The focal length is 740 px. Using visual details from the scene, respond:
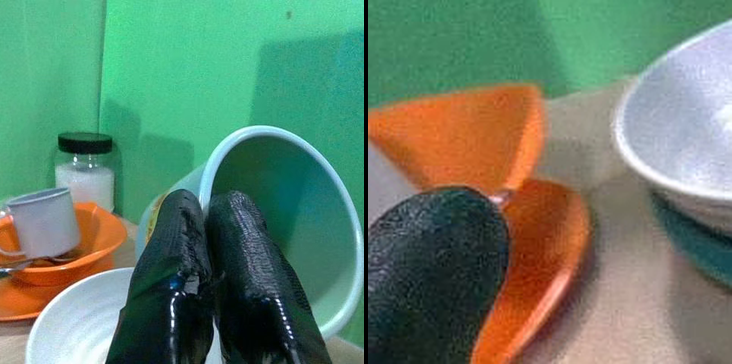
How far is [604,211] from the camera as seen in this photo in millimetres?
355

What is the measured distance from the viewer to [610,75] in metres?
0.49

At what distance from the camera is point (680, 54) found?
0.31 metres

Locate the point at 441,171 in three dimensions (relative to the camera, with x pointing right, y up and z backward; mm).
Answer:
(-55, 5, -396)

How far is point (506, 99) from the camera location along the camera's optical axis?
0.37 meters

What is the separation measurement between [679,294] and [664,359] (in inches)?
1.25

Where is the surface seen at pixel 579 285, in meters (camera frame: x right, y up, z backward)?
(0.013, -0.044, -0.316)

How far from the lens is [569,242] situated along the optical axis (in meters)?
0.32

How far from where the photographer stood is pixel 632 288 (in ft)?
0.99

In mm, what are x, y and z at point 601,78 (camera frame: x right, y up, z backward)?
(34, 69, -488)

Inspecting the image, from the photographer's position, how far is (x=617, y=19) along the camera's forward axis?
18.33 inches

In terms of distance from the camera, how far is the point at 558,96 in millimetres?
499

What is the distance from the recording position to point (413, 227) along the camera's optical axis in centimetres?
8.3

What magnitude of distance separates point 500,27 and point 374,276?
419 millimetres
